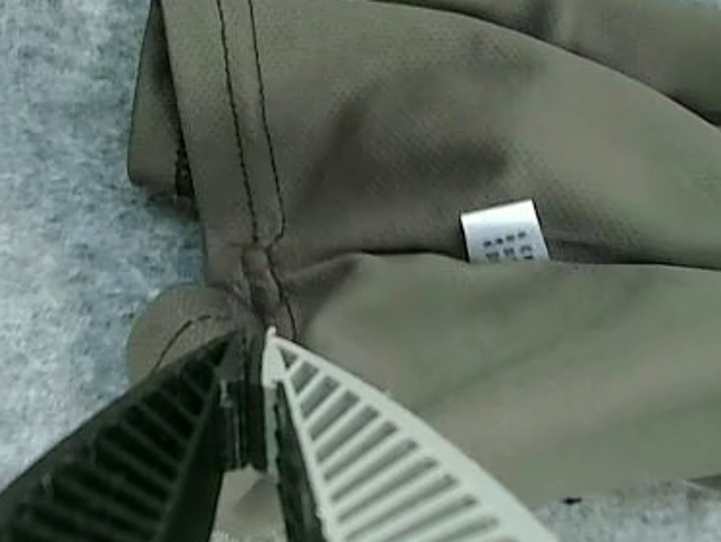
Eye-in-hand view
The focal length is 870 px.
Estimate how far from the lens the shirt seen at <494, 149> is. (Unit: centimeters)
Approx. 19.8 cm
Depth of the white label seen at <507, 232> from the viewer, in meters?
Approx. 0.203 m
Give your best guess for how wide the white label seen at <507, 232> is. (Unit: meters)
Approx. 0.018 m
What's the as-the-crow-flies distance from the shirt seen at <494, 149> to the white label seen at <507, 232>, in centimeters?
Approx. 2.0 cm
